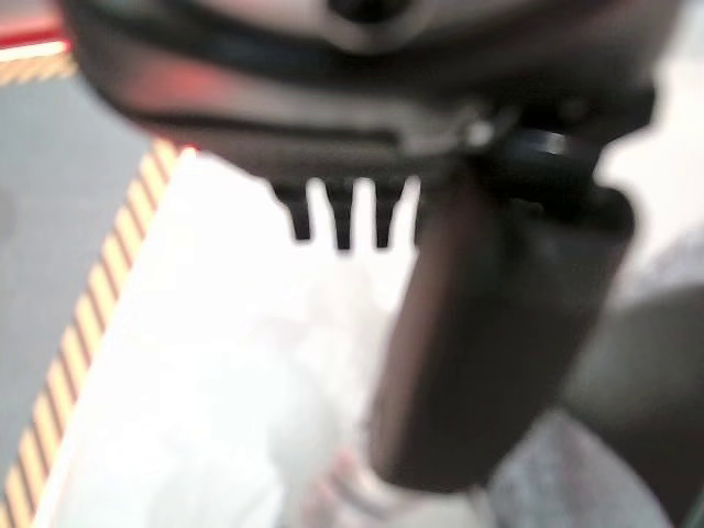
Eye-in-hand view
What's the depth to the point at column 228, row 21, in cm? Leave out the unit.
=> 3.6
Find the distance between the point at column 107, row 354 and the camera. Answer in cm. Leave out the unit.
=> 52.9
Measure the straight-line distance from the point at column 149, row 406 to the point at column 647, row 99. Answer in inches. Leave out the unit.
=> 24.2
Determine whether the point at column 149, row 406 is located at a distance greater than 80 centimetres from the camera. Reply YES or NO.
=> NO
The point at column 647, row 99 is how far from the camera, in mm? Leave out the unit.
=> 43
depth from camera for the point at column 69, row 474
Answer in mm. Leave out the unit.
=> 483
